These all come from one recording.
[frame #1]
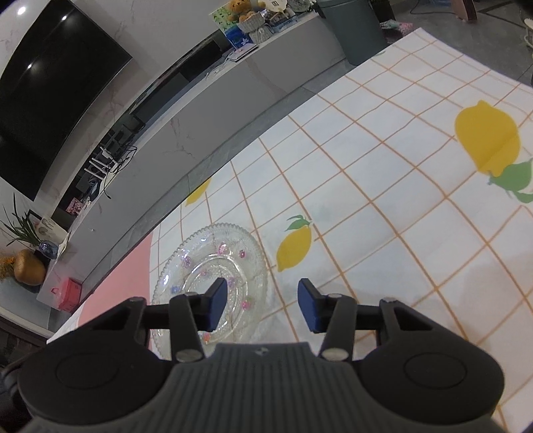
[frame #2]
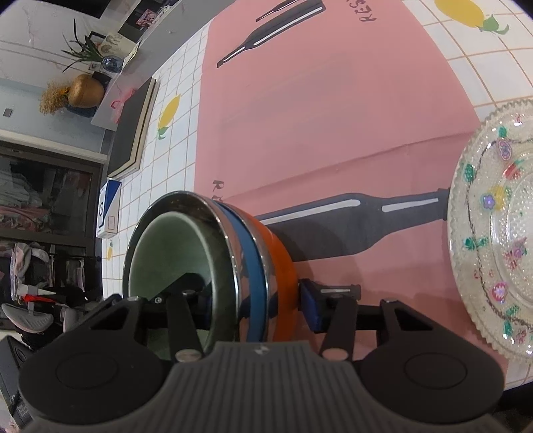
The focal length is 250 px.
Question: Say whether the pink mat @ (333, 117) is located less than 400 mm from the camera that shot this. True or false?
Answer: True.

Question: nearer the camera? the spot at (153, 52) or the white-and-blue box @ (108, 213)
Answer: white-and-blue box @ (108, 213)

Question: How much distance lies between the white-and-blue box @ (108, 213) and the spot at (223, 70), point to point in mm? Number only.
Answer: 366

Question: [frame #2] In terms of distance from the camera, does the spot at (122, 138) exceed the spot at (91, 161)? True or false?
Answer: False.

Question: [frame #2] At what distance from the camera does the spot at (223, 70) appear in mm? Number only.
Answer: 298

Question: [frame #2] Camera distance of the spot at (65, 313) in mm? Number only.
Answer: 1081

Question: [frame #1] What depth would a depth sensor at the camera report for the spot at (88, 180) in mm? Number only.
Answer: 1360

